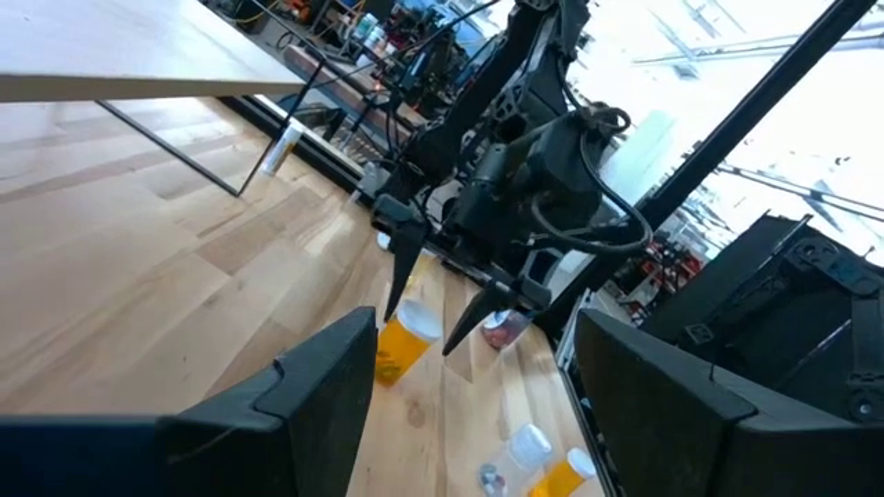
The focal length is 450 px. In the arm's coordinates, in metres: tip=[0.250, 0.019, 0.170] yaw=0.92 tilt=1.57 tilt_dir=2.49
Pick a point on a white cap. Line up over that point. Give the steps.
White cap: at (529, 443)
Where the gripper would land: below the image
Error right in the image ≈ 0.175 m
Error up in the image ≈ 0.192 m
Image right, in the arm's axes = (cos(yaw), sin(yaw)) = (cos(0.92), sin(0.92)) = (0.606, 0.796)
Image up, in the arm's axes = (-sin(yaw), cos(yaw)) = (-0.796, 0.606)
Move = error right · image right + error up · image up = 0.175 · (0.606, 0.796) + 0.192 · (-0.796, 0.606) = (-0.047, 0.256) m
Target = tip + move = (0.250, 0.019) + (-0.047, 0.256) = (0.203, 0.275) m
Distance to move = √((-0.047)² + 0.256²) = 0.260 m
Lined up to begin with (within 0.02 m)? 0.260 ≥ 0.02, so no
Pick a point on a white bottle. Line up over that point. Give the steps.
White bottle: at (507, 471)
Where the gripper would land: below the image
Error right in the image ≈ 0.180 m
Error up in the image ≈ 0.193 m
Image right, in the arm's axes = (cos(yaw), sin(yaw)) = (cos(0.92), sin(0.92)) = (0.606, 0.796)
Image up, in the arm's axes = (-sin(yaw), cos(yaw)) = (-0.796, 0.606)
Move = error right · image right + error up · image up = 0.180 · (0.606, 0.796) + 0.193 · (-0.796, 0.606) = (-0.045, 0.260) m
Target = tip + move = (0.250, 0.019) + (-0.045, 0.260) = (0.205, 0.279) m
Distance to move = √((-0.045)² + 0.260²) = 0.264 m
Lined up to begin with (within 0.02 m)? 0.264 ≥ 0.02, so no
